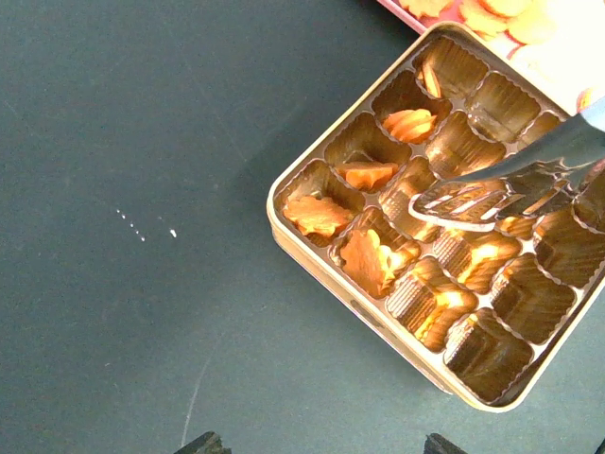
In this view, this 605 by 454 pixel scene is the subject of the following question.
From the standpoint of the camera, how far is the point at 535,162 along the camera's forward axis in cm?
12.5

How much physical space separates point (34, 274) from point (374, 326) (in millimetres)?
226

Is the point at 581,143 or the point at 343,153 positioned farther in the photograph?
the point at 343,153

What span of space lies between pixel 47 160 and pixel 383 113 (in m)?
0.23

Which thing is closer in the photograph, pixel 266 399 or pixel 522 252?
pixel 522 252

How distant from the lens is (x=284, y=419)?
0.26 meters

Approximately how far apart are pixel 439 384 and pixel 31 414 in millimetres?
254

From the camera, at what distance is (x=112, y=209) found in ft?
0.95

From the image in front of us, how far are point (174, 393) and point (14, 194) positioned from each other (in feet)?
0.57

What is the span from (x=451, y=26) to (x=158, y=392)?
0.30 m

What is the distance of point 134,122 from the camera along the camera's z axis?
0.30 m

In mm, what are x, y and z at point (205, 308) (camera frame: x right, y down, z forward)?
(-64, 54, 275)

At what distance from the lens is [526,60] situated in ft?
1.03

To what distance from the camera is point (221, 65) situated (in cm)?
31.4

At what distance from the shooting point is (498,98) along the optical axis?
0.28 m

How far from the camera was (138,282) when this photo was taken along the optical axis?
278 millimetres

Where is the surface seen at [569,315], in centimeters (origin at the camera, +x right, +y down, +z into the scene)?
(15.3, 5.1, 22.6)

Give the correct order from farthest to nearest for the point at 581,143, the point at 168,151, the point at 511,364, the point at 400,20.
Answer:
the point at 400,20 > the point at 168,151 > the point at 511,364 > the point at 581,143

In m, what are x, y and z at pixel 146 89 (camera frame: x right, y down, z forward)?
(-0.114, -0.101, 0.308)

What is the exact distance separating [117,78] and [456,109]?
0.24 metres

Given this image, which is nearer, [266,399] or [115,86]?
[266,399]

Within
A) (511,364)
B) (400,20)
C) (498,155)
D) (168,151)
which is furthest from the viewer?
(400,20)

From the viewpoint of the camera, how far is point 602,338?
0.906 ft
